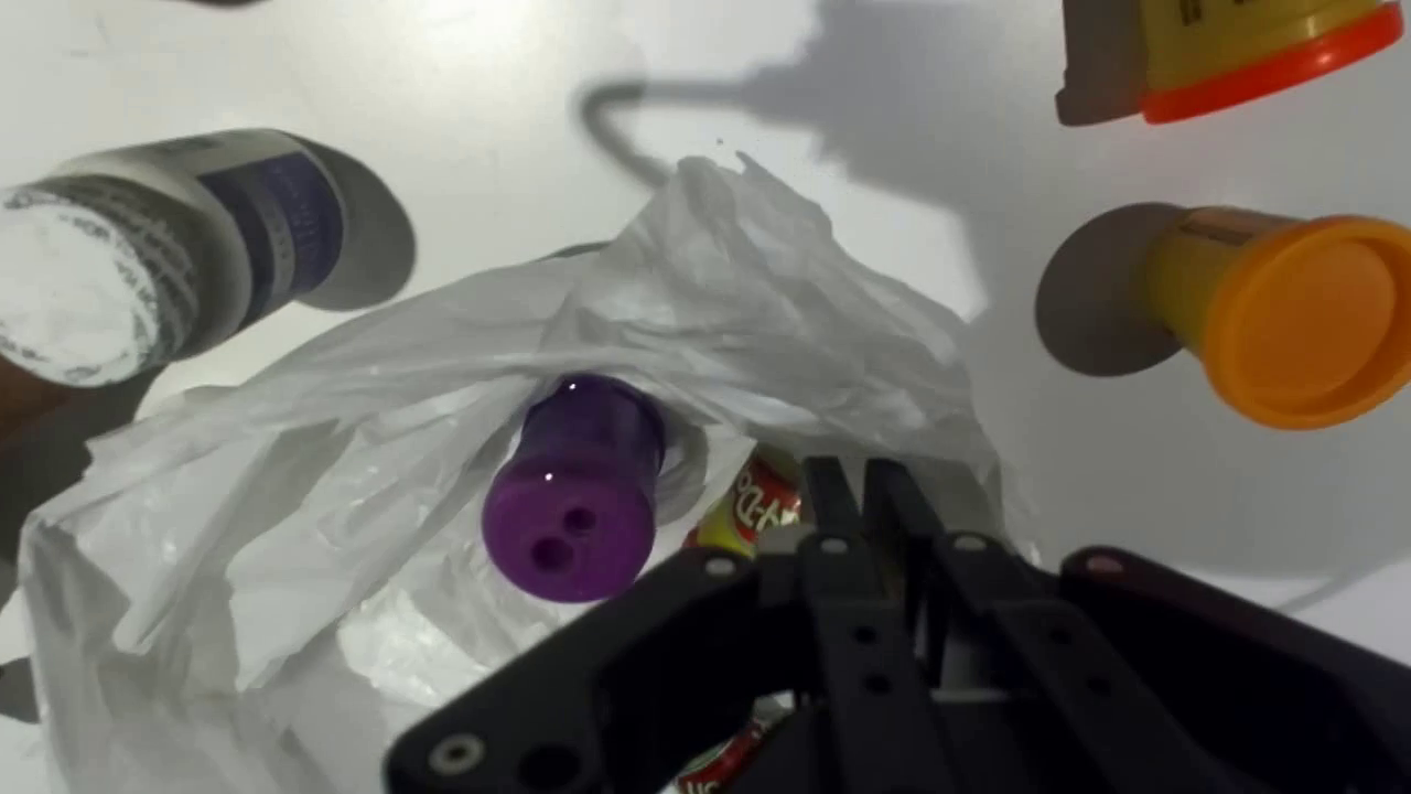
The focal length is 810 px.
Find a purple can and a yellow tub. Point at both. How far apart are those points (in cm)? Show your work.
Purple can: at (573, 491), depth ≈ 20.2 cm
Yellow tub: at (1188, 287), depth ≈ 20.7 cm
Gap in the image plane ≈ 16.5 cm
Depth gap = 20.7 - 20.2 = 0.5 cm
Distance = sqrt(gap in the image plane^2 + depth gap^2) = sqrt(16.5^2 + 0.5^2) = 16.5 cm
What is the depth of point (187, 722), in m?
0.249
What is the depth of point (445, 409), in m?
0.216
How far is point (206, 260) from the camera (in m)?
0.170
